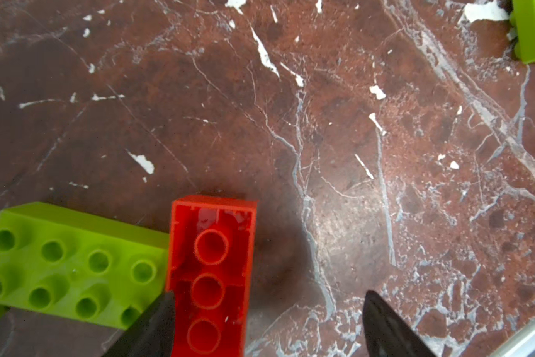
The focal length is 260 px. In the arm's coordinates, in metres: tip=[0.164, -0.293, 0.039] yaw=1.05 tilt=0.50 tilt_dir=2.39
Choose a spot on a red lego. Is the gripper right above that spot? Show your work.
Red lego: pixel (211, 232)
Spot straight below the gripper: (257, 273)
Error right in the image: about -0.020 m
Error up in the image: about 0.024 m
Image right, in the arm's axes = (cos(yaw), sin(yaw)) = (cos(1.05), sin(1.05)) = (0.498, 0.867)
Image up, in the arm's axes = (-sin(yaw), cos(yaw)) = (-0.867, 0.498)
Move = error right * image right + error up * image up = -0.020 * (0.498, 0.867) + 0.024 * (-0.867, 0.498) = (-0.031, -0.005) m
New position = tip + move = (0.164, -0.293) + (-0.031, -0.005) = (0.133, -0.298) m
Length of the move = sqrt((-0.031)^2 + (-0.005)^2) = 0.031 m
Lined up (within 0.02 m)? 0.031 >= 0.02, so no
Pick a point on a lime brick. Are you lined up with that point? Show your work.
Lime brick: pixel (72, 264)
Spot straight below the gripper: (257, 273)
Error right in the image: about -0.072 m
Error up in the image: about 0.014 m
Image right, in the arm's axes = (cos(yaw), sin(yaw)) = (cos(1.05), sin(1.05)) = (0.498, 0.867)
Image up, in the arm's axes = (-sin(yaw), cos(yaw)) = (-0.867, 0.498)
Move = error right * image right + error up * image up = -0.072 * (0.498, 0.867) + 0.014 * (-0.867, 0.498) = (-0.048, -0.055) m
New position = tip + move = (0.164, -0.293) + (-0.048, -0.055) = (0.116, -0.348) m
Length of the move = sqrt((-0.048)^2 + (-0.055)^2) = 0.073 m
Lined up (within 0.02 m)? 0.073 >= 0.02, so no
